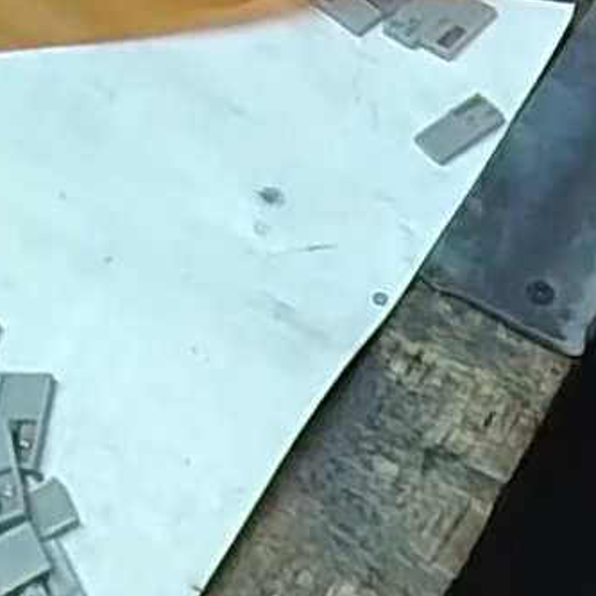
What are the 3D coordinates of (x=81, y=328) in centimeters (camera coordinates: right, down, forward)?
(-6.0, 0.8, 31.7)

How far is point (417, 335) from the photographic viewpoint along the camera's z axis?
12.86 inches

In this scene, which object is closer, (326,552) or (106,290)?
(326,552)

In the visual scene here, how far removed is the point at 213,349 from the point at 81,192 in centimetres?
7.5

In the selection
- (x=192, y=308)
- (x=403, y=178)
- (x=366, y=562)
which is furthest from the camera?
(x=403, y=178)

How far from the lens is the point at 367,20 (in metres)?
0.397

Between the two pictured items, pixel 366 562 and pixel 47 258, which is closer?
pixel 366 562

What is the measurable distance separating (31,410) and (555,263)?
156 millimetres

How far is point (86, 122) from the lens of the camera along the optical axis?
0.367m

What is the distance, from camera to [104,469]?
0.962 feet

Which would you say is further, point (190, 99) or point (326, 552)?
point (190, 99)

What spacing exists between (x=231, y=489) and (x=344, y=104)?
0.147m

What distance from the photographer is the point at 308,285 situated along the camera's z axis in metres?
0.331

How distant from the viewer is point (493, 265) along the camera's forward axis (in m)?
0.335

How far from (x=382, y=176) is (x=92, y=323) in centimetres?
10.4

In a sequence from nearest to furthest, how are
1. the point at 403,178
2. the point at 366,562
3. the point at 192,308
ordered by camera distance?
1. the point at 366,562
2. the point at 192,308
3. the point at 403,178

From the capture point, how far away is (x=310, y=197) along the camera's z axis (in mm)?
351

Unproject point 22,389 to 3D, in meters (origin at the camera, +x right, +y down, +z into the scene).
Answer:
(-0.074, 0.024, 0.305)

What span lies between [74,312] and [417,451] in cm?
10.4

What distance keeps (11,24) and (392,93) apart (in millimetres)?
136

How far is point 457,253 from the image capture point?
0.336m

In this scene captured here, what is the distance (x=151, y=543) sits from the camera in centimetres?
28.3

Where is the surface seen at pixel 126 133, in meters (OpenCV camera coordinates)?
(-0.056, -0.054, 0.364)
